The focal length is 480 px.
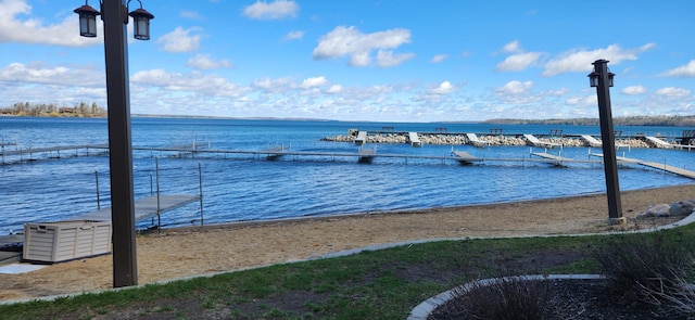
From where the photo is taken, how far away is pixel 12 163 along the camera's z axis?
112ft

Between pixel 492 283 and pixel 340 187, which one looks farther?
pixel 340 187

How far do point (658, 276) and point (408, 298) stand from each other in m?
2.02

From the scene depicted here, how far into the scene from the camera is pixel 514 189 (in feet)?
74.9

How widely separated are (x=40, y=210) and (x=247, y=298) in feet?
47.7

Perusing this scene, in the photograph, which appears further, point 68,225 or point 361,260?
point 68,225

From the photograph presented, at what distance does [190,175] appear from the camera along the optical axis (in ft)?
92.9

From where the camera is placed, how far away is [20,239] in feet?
29.9

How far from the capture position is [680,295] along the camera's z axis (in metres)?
3.70

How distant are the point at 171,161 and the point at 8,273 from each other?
32.4m

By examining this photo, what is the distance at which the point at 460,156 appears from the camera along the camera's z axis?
37438 mm

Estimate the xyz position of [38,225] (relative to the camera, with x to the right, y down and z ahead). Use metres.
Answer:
(-5.09, 1.07, 7.87)

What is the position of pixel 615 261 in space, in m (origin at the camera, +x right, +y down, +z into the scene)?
(2.30, 0.88, 4.11)

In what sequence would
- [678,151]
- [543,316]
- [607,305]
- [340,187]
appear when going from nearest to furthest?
[543,316] → [607,305] → [340,187] → [678,151]

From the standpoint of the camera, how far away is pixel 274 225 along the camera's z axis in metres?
12.4

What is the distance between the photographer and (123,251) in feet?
17.3

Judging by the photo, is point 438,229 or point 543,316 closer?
point 543,316

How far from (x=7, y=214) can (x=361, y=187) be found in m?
13.9

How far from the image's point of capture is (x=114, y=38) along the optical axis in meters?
5.02

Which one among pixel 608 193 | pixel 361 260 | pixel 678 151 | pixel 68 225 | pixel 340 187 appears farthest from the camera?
pixel 678 151

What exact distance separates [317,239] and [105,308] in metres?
5.94

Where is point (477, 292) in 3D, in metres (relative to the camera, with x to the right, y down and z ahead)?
(0.95, 0.97, 3.49)

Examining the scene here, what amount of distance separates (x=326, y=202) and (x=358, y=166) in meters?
16.8
